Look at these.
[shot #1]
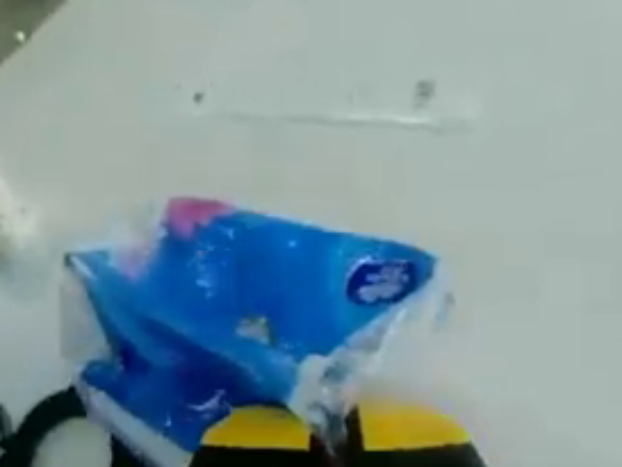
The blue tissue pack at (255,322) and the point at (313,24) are 37.0 cm apart.
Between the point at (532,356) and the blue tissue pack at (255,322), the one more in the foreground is the blue tissue pack at (255,322).
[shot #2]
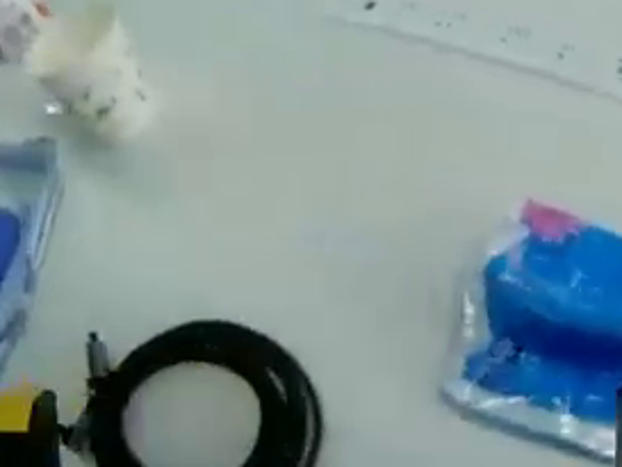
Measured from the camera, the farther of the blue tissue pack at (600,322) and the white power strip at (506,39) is the white power strip.
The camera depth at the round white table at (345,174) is 26.4 cm.
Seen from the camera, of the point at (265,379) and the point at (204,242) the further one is the point at (204,242).
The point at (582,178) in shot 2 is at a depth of 23.2 cm.
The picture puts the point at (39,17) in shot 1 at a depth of 311.2 cm.
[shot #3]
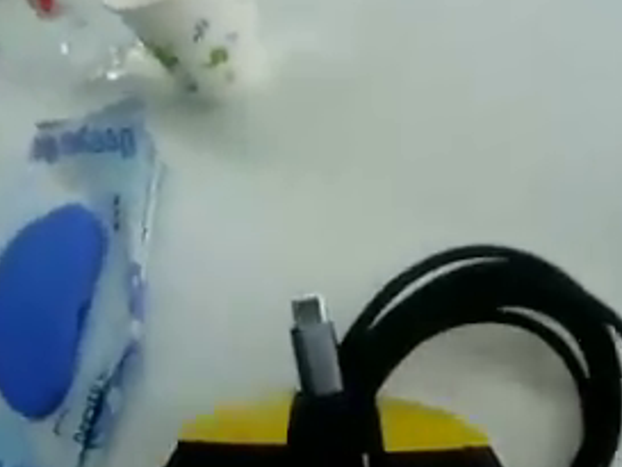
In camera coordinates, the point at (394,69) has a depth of 22.9 cm.
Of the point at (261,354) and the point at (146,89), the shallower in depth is the point at (261,354).
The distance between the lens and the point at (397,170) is 20.4 cm.
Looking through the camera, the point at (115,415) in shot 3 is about 18.3 cm away.
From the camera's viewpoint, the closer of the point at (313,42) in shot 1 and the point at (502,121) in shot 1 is the point at (502,121) in shot 1.
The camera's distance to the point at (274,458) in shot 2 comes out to 18.9 cm.
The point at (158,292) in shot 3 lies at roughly 20.9 cm from the camera.
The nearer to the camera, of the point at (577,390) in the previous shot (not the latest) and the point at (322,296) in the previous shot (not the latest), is the point at (577,390) in the previous shot (not the latest).
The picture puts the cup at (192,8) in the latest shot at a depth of 18.8 cm.
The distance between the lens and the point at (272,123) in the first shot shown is 35.4 cm.
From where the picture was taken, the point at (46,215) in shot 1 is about 37.4 cm away.
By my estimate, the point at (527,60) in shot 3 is 21.1 cm from the camera.
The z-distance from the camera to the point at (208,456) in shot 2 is 20.2 cm.
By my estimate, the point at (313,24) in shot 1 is 42.5 cm from the camera.
